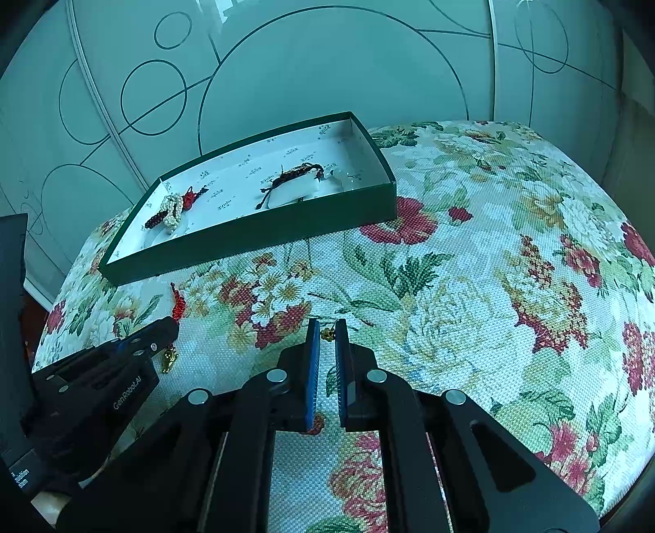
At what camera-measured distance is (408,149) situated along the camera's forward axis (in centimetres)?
27.7

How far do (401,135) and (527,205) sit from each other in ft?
0.657

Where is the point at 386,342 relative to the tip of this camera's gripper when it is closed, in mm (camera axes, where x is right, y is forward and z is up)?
(32, 6, -7)

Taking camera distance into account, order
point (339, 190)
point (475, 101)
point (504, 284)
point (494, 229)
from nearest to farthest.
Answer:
1. point (504, 284)
2. point (494, 229)
3. point (339, 190)
4. point (475, 101)

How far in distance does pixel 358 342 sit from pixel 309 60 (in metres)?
0.390

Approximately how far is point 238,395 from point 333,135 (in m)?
0.351

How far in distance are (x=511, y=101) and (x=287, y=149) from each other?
45.3cm

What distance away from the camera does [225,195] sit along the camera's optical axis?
29.0 centimetres

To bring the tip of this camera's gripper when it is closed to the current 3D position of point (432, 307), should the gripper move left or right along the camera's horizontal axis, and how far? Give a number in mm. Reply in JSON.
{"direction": "right", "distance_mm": 62}

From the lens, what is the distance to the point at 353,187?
0.224 meters

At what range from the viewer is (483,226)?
174 millimetres

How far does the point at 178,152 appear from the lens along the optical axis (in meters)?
0.382

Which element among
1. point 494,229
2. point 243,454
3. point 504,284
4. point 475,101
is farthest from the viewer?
point 475,101

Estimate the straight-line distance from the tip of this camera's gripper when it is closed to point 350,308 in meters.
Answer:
0.030

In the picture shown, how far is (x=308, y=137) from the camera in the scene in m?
0.332

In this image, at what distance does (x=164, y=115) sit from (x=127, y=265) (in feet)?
0.991

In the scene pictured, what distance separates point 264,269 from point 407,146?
232mm

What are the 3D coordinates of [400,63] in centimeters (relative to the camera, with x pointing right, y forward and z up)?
(11.5, 29.5, 32.0)

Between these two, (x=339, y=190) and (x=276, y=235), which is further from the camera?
(x=339, y=190)

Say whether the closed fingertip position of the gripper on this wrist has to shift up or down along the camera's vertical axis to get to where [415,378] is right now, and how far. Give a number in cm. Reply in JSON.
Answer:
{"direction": "down", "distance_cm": 2.3}

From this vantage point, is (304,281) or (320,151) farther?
(320,151)

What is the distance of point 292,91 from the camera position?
0.330 meters

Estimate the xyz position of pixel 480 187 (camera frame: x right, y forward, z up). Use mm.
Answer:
(149, 206, 75)

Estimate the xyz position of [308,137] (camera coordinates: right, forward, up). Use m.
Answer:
(-0.029, 0.332, 0.184)

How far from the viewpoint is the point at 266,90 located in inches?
12.76

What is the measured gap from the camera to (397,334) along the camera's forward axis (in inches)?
5.39
